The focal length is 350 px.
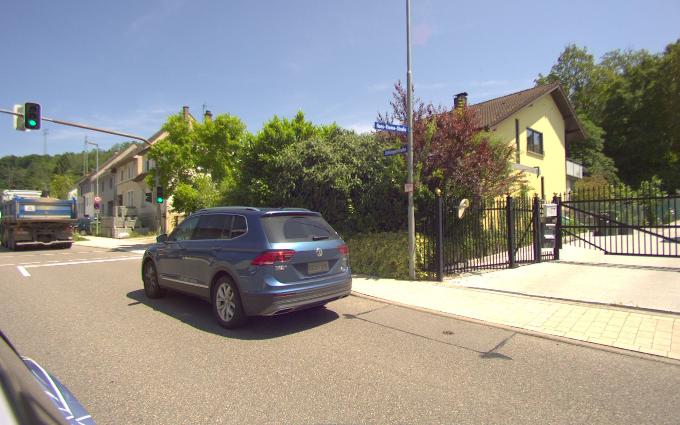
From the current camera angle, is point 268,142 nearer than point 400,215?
No

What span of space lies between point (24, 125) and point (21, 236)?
6347 millimetres

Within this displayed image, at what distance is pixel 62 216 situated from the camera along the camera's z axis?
18.5 m

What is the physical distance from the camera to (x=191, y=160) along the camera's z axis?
18024 mm

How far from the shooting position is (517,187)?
922cm

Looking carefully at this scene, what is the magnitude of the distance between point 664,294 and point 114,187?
46.0 m

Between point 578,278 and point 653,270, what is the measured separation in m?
1.82

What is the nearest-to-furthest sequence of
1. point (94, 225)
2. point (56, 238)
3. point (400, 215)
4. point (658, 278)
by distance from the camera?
point (658, 278) → point (400, 215) → point (56, 238) → point (94, 225)

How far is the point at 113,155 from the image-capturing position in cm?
6025

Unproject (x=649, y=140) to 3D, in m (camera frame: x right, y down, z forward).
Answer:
(35.86, -7.84, 40.22)

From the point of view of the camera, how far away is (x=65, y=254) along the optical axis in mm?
16463

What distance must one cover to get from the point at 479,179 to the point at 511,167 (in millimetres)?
2593

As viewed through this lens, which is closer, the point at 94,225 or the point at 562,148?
the point at 562,148

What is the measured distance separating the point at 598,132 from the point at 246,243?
4171 cm

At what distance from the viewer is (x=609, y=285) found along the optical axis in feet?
21.3

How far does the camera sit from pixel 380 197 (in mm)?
8671

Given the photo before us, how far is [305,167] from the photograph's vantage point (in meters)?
10.3

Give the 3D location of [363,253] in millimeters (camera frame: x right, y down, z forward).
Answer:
(364, 508, 4422)

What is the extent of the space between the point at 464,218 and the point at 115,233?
27993mm

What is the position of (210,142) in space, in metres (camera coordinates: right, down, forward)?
(-6.47, -3.46, 18.35)

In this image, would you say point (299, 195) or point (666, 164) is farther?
point (666, 164)

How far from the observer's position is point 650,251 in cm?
969

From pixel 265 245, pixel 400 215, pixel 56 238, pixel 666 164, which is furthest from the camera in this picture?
pixel 666 164
